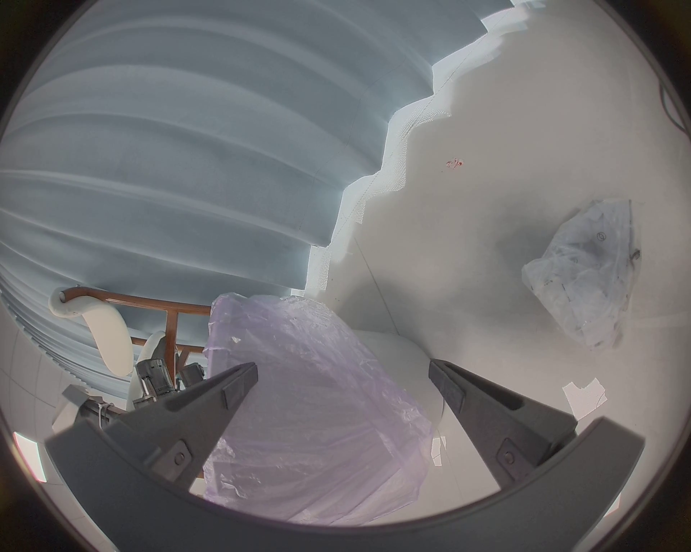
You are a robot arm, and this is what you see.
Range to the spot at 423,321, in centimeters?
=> It's roughly 24.8 cm from the lens.
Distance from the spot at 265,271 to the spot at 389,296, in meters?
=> Roughly 0.371 m in a straight line.
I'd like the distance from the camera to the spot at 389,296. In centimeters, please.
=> 31.5 cm.
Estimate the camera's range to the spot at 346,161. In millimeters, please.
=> The depth is 348 mm.
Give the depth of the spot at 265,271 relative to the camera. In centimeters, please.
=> The camera is 51.6 cm from the spot at 265,271.
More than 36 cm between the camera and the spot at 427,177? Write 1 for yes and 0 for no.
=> 0
